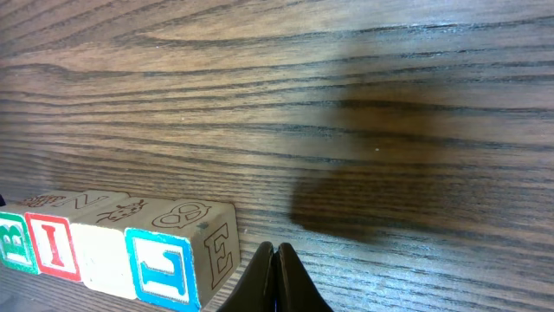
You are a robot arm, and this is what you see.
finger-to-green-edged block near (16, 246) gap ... 5.0 in
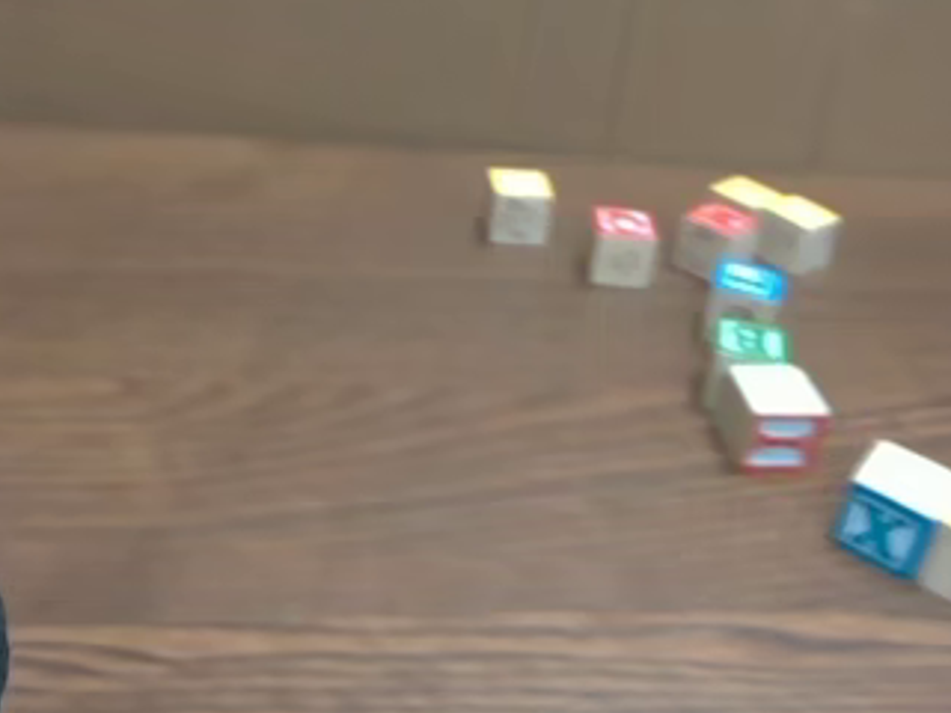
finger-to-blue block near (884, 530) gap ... 11.0 in
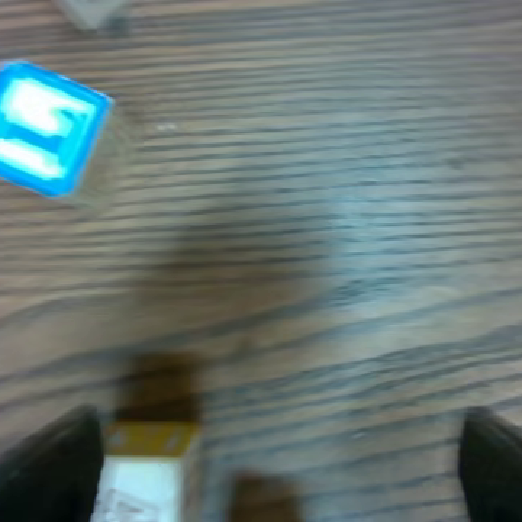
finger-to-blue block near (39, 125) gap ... 3.9 in
